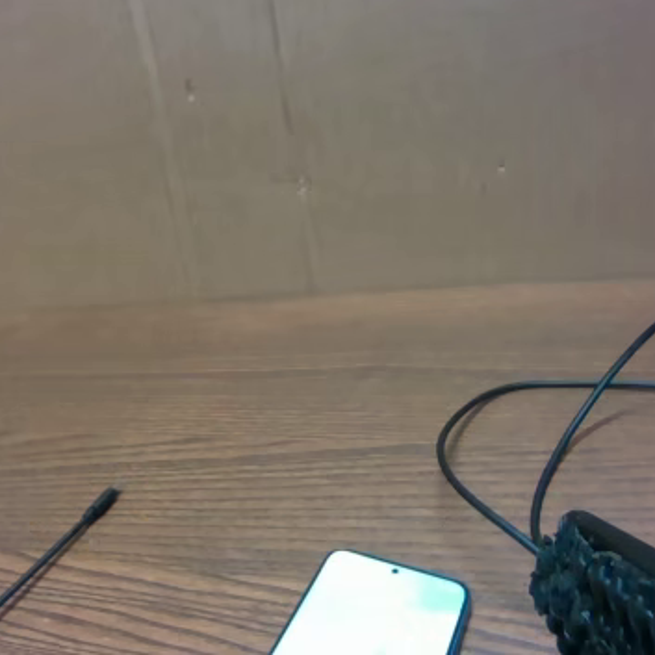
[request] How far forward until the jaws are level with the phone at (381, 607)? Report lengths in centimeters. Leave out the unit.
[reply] 12.6
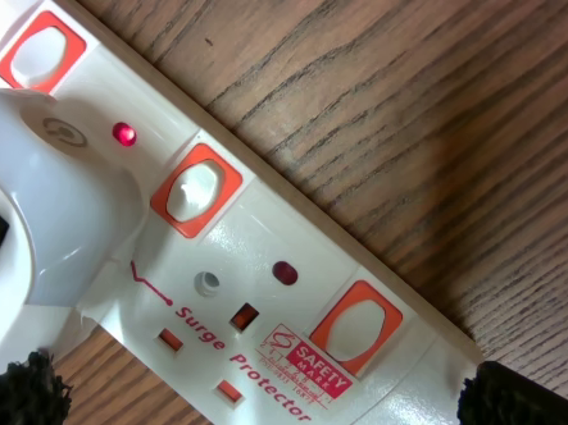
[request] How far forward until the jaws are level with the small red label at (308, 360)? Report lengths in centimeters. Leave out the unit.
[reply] 1.3
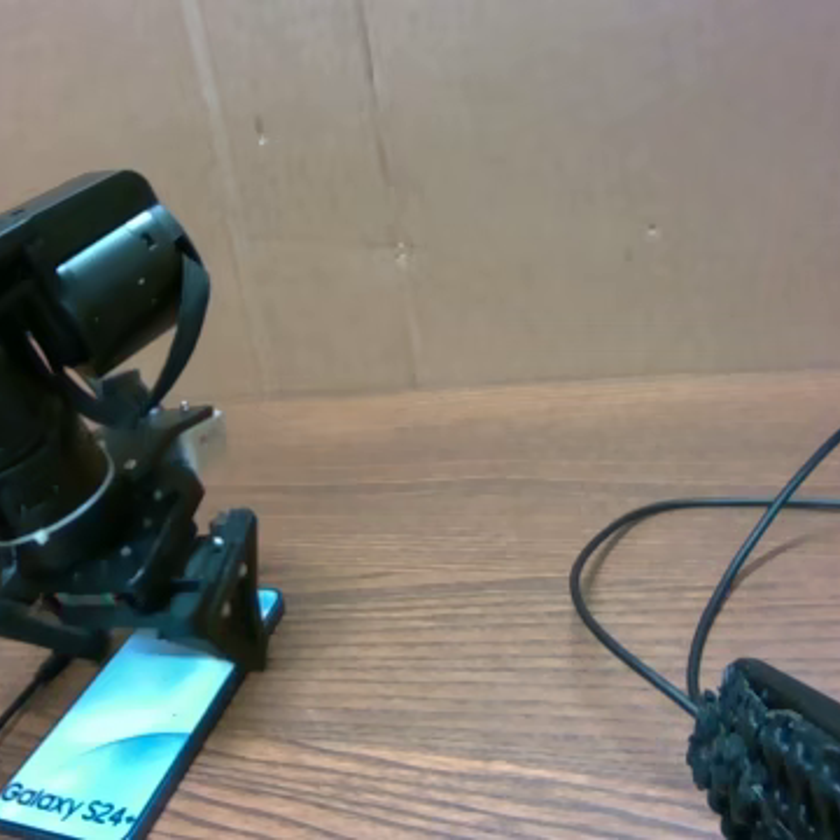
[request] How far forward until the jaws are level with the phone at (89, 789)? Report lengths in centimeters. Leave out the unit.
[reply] 14.7
